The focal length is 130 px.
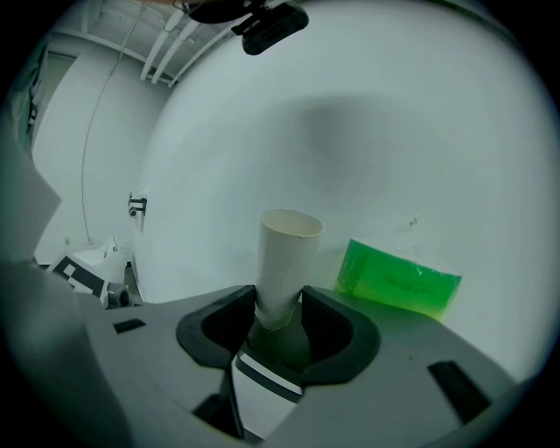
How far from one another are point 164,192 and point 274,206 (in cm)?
34.1

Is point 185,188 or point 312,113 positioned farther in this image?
point 185,188

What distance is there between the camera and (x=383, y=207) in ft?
0.40

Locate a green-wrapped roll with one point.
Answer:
(398, 278)

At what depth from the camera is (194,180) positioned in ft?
0.85

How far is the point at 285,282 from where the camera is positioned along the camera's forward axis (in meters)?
0.09

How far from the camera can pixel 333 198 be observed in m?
0.15

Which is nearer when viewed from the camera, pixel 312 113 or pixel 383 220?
pixel 383 220

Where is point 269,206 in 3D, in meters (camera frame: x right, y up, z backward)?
(-0.009, 0.019, -0.193)

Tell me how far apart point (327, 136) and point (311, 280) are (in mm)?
192

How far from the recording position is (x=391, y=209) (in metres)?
0.12

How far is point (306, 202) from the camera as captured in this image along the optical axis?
16.6 centimetres

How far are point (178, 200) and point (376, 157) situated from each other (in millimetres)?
390

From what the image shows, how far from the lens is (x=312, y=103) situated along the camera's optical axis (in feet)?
0.52

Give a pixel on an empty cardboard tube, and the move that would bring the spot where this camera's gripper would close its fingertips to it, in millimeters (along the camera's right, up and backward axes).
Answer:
(290, 254), offset (16, 33, 31)

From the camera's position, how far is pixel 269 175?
0.634 ft

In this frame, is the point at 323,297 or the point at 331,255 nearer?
the point at 323,297

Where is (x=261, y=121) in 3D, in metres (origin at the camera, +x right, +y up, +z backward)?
(-0.025, 0.175, -0.201)

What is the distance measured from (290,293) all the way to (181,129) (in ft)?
1.56
